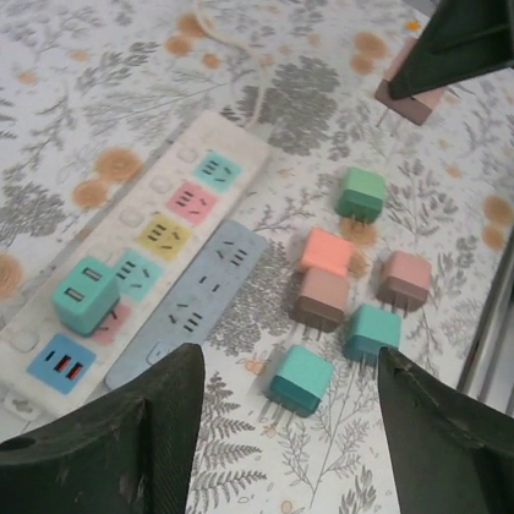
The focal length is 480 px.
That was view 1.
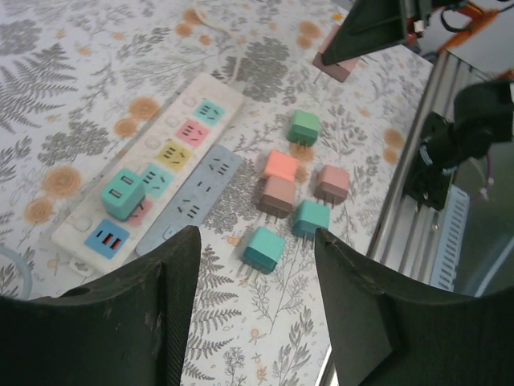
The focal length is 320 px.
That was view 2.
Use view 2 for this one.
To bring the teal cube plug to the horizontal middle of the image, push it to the right.
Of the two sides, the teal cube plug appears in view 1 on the left.
